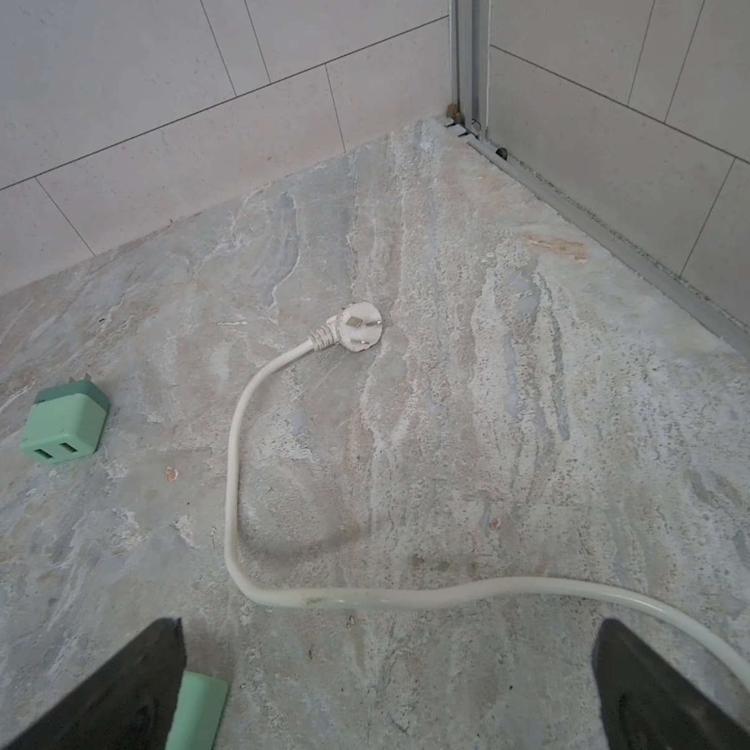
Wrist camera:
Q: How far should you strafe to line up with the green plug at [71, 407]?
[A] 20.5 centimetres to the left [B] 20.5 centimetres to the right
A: [A]
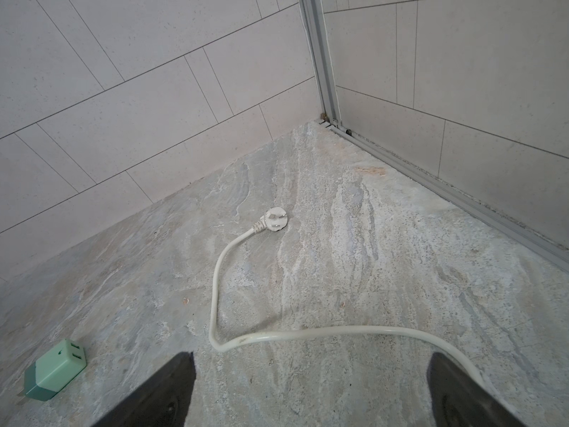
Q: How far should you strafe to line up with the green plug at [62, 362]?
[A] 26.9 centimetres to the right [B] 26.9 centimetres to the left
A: [B]
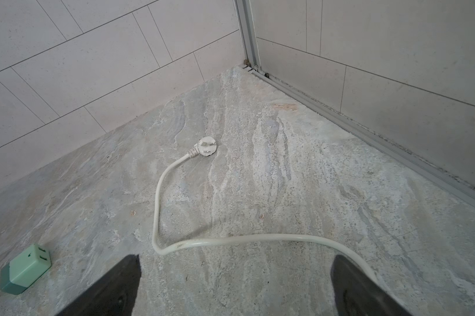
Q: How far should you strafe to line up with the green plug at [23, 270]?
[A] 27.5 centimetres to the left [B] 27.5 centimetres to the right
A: [A]
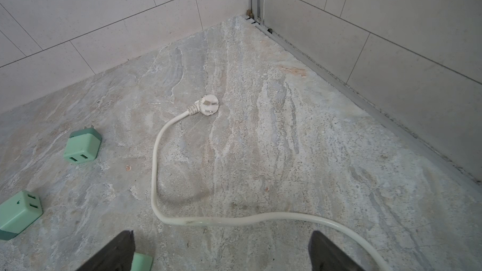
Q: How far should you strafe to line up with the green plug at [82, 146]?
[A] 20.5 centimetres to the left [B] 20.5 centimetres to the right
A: [A]
